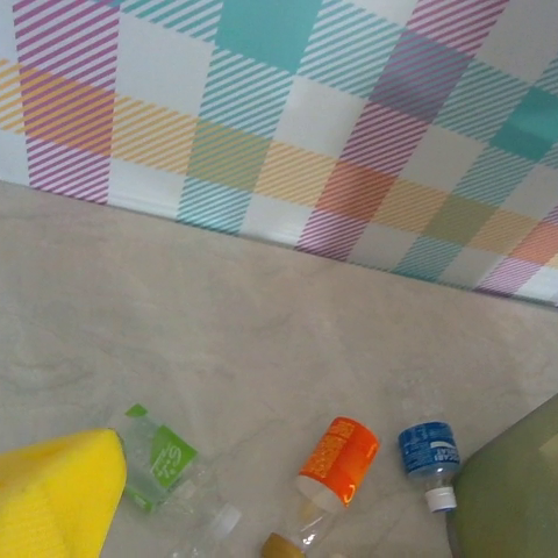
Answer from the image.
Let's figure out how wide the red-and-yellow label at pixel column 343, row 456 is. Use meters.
Around 0.056 meters.
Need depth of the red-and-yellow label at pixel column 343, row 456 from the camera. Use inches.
Around 17.9 inches.
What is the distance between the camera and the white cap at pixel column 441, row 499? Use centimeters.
Around 49.1 centimeters.
